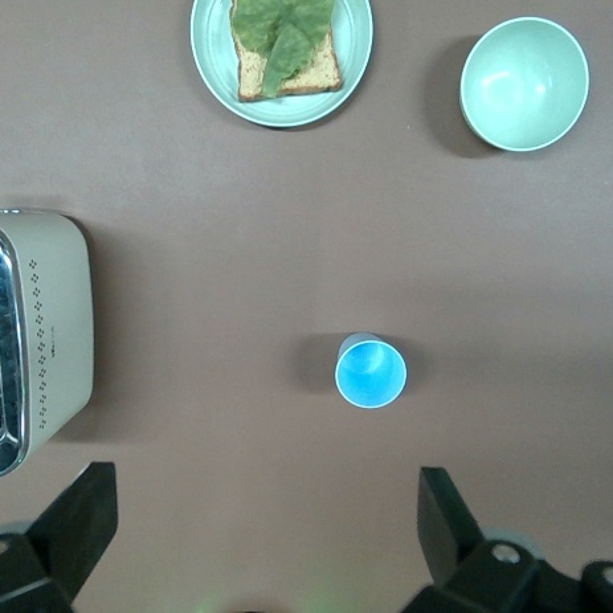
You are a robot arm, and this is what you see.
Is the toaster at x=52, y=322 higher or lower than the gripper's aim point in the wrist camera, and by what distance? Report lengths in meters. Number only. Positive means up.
0.011
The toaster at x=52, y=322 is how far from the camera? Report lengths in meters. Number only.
0.509
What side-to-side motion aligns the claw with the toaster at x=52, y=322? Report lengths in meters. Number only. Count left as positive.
0.238
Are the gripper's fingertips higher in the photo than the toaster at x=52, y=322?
no
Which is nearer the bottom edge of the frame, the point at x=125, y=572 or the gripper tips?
the point at x=125, y=572
